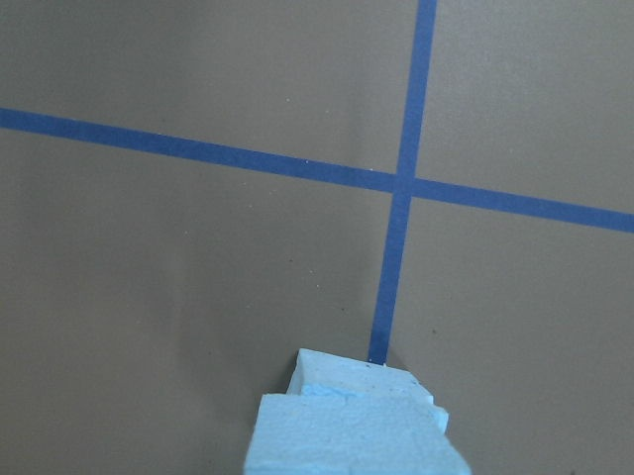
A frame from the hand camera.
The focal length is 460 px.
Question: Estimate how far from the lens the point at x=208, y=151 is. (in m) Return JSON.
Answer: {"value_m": 0.238}

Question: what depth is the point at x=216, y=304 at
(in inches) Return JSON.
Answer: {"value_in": 9.3}

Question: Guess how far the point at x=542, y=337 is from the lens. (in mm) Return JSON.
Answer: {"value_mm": 244}

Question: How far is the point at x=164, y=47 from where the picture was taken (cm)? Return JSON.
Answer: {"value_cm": 23.8}

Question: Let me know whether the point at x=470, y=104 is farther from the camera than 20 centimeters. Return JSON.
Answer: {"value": true}

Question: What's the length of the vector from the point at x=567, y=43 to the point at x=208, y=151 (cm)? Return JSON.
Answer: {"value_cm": 20.2}

